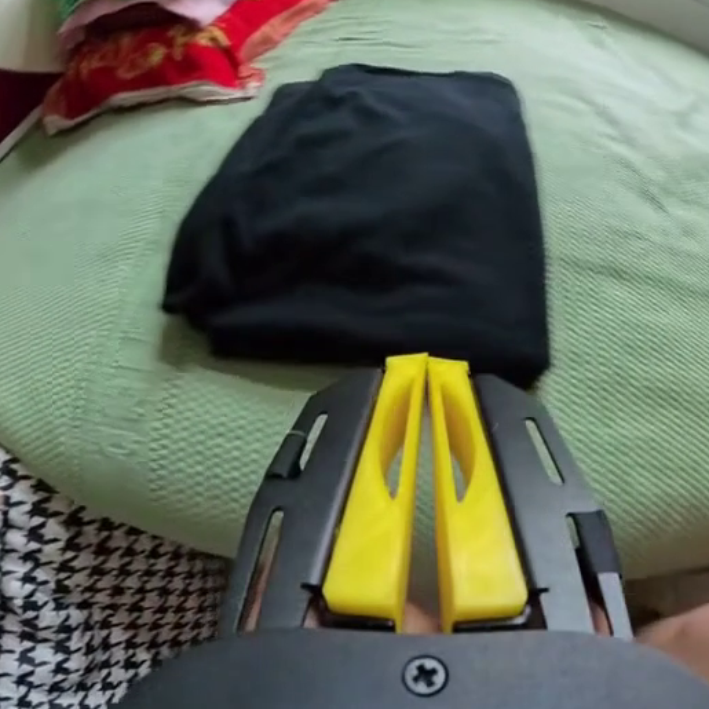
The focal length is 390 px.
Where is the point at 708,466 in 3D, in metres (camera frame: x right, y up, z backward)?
(0.266, -0.082, -0.201)

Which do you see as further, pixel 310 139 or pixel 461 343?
pixel 310 139

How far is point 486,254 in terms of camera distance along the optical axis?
0.285 meters

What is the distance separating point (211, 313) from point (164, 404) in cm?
7.4

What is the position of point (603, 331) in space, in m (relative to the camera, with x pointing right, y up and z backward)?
(0.196, 0.022, -0.262)

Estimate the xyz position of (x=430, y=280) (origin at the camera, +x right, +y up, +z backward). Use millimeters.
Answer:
(55, 55, -277)

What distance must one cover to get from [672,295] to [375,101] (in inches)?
14.29

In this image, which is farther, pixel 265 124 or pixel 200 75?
pixel 200 75

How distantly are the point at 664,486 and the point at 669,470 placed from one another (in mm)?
14

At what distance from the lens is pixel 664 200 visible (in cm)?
32.4

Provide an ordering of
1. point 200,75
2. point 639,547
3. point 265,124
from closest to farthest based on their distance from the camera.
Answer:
point 639,547, point 265,124, point 200,75

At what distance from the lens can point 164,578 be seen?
1.274 feet

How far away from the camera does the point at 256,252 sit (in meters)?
0.297

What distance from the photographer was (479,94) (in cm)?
38.3

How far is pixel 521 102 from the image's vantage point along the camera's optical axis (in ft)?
1.352

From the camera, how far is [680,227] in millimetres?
305

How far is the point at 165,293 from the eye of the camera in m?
0.286

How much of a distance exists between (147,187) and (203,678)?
0.449 metres

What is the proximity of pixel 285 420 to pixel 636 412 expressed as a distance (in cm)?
25.5

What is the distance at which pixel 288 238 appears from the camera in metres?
0.300

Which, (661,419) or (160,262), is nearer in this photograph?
(661,419)

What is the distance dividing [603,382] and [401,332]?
6.21 inches

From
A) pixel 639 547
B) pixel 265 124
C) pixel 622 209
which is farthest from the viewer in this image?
pixel 265 124
